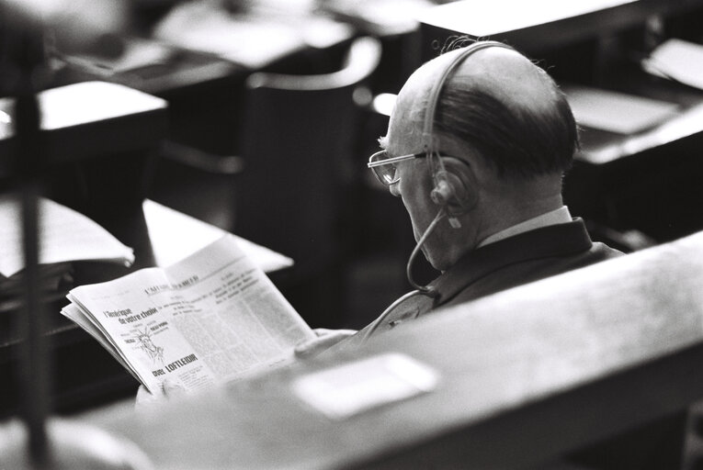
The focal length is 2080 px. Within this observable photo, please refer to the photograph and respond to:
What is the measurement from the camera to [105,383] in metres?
4.14

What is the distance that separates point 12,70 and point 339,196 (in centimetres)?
575

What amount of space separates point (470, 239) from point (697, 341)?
4.09 ft

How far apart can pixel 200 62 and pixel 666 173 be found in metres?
3.03

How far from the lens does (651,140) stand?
5214 millimetres

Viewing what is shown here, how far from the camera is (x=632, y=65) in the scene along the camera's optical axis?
629cm

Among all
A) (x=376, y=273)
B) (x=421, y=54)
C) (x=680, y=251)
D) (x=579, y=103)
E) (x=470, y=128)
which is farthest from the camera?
(x=376, y=273)

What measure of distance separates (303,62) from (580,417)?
632cm

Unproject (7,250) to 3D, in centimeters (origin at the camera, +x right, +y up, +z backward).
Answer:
(-64, -3, -386)

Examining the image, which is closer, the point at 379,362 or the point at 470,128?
the point at 379,362

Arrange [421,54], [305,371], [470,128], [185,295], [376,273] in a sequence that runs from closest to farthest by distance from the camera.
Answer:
[305,371], [470,128], [185,295], [421,54], [376,273]

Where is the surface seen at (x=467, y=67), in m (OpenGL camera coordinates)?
(0.16, 0.22, -2.79)

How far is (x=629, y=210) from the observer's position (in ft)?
17.7

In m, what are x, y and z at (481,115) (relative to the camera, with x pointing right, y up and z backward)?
(0.17, 0.16, -2.72)

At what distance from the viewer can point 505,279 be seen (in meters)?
2.71

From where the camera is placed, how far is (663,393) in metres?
1.63

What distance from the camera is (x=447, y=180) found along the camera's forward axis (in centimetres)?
277

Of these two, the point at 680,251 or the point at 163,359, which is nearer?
the point at 680,251

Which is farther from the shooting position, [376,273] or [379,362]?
[376,273]

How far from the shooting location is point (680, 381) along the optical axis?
1645mm

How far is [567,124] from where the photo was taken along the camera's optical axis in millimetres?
2773

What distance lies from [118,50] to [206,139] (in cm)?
48

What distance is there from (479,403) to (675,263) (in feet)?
1.76
